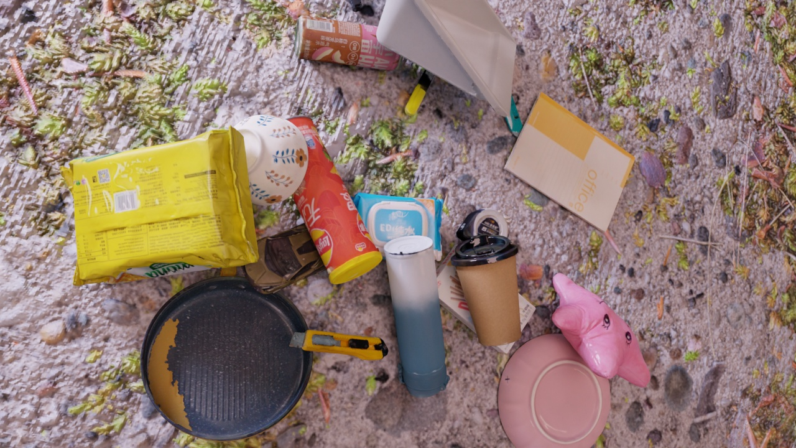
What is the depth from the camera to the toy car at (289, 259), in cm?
72.6
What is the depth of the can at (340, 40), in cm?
79.7
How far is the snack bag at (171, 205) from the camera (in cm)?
65.2
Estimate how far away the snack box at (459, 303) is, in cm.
84.0
